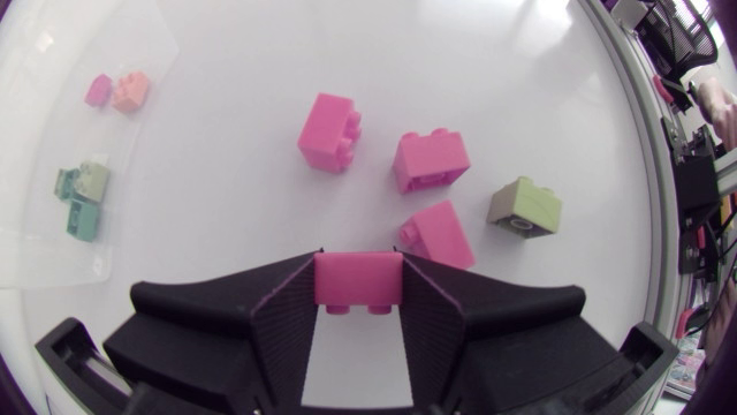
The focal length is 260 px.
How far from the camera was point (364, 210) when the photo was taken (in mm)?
142

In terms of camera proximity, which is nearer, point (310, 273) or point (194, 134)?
point (310, 273)

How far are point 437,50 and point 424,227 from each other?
14.2 centimetres

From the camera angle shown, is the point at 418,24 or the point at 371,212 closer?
the point at 371,212

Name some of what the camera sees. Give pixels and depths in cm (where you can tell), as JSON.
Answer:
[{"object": "red brick", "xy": [358, 283], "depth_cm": 8.5}, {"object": "container", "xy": [46, 247]}, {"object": "green brick", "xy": [526, 208], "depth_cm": 10.8}]

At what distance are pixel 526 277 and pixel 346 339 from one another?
0.112 m

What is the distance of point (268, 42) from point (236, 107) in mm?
66

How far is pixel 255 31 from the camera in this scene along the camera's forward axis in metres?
0.186

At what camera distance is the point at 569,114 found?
0.158 metres

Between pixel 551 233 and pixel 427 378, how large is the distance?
10.0 centimetres

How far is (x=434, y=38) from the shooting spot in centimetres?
17.7

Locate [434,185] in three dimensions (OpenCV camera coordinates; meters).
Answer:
(0.043, -0.002, 0.142)

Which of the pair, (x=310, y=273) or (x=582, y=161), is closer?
(x=310, y=273)

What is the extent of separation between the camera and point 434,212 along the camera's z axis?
0.363 feet

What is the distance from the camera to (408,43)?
0.576 feet

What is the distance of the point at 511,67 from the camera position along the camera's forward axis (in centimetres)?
16.9

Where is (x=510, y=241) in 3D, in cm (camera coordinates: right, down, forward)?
(9.1, 3.2, 13.4)

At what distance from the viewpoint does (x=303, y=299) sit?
0.073 meters
